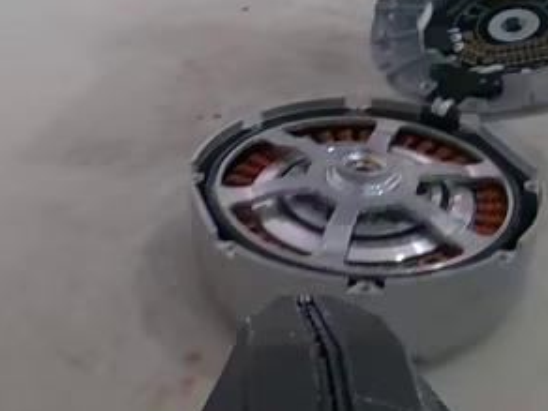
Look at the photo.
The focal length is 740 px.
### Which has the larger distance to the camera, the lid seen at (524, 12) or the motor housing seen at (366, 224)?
The lid sits farther back.

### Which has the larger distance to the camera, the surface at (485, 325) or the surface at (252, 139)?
The surface at (252, 139) sits farther back.

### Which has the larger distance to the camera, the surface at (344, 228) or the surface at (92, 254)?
The surface at (92, 254) sits farther back.

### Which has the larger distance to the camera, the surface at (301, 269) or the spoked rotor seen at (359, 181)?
The spoked rotor seen at (359, 181) sits farther back.

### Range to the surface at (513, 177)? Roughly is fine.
Looks like 22 cm.

